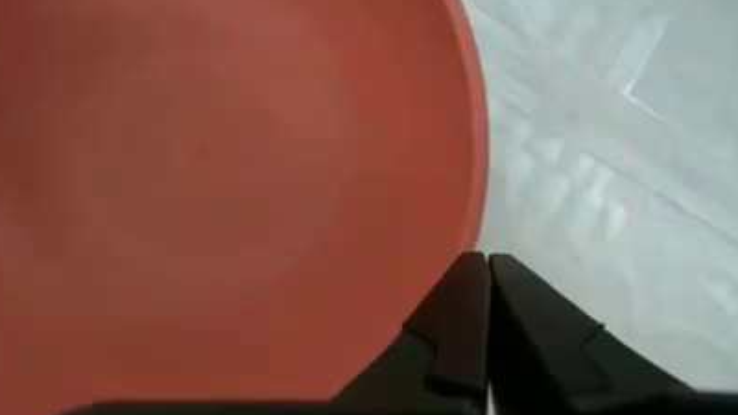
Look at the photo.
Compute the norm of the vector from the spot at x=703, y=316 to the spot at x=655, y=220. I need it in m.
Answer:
Close to 0.048 m.
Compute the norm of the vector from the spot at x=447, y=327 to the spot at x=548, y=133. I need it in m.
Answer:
Close to 0.185 m.
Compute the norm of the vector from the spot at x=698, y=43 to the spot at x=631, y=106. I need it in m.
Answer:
Close to 0.041 m.
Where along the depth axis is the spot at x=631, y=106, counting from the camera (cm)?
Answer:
24.1 cm from the camera.
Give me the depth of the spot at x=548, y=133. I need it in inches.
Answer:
Depth: 9.4 in.
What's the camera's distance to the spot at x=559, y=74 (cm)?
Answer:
That's 23.9 cm.
